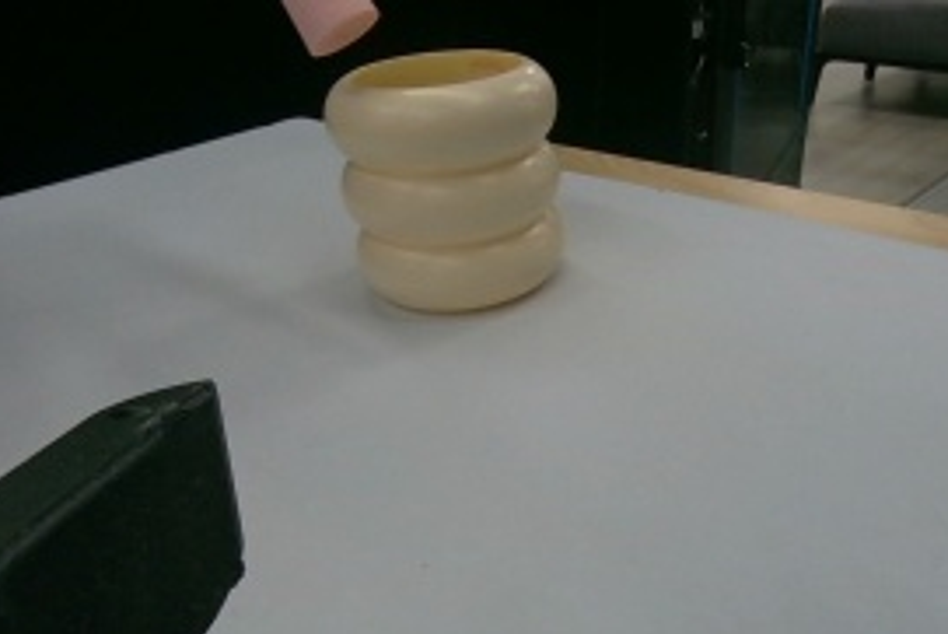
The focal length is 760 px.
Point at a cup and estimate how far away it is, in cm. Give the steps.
Location: (449, 173)
Opposite edges: (343, 187), (557, 176)
Size in pixels = sqrt((557 - 343)^2 + (187 - 176)^2) = 214 px
Real size: about 9.5 cm
Distance = focal length * real size / size in pixels = 760 * 9.5 / 214 = 33.7 cm
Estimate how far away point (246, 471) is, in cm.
26.9
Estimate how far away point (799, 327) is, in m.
0.326
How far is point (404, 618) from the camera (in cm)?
21.0
